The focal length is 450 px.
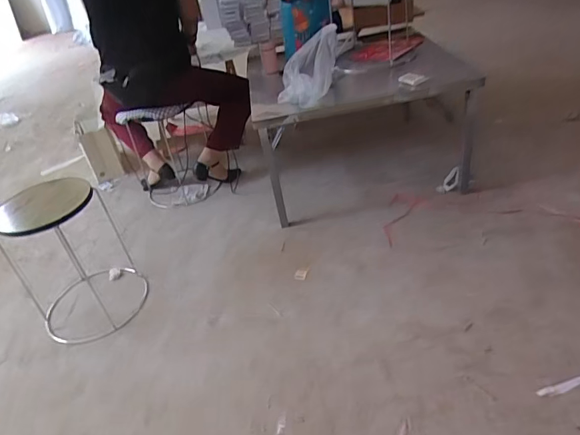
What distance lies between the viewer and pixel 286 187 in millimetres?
1770

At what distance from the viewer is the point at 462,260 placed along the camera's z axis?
1396 mm

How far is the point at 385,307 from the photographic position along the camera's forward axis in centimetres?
124.6

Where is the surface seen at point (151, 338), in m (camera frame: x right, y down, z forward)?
(-0.381, 0.333, 1.239)

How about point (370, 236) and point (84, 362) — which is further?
point (370, 236)

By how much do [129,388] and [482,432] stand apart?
84.0cm

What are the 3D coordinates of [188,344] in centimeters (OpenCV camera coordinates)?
(-28.0, 35.0, 124.9)

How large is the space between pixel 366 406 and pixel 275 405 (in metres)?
0.219

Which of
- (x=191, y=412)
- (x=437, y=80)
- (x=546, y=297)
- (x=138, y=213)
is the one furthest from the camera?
(x=138, y=213)

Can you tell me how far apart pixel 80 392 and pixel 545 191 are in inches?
61.79

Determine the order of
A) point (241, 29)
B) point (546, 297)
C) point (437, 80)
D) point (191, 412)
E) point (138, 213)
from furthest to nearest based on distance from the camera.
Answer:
point (241, 29) → point (138, 213) → point (437, 80) → point (546, 297) → point (191, 412)

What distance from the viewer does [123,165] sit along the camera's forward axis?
6.708ft

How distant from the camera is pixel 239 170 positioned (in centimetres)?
189.6

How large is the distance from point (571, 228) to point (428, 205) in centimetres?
44.0

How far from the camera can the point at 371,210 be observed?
5.224 feet

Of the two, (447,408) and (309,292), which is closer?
(447,408)

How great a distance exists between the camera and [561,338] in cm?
112.2

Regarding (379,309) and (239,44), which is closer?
(379,309)

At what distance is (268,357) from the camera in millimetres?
1204

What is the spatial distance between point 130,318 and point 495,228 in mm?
1181

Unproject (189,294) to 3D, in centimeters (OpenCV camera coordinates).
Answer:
(-31.1, 23.8, 139.4)

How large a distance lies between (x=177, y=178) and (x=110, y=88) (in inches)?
18.61

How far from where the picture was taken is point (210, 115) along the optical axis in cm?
215.6
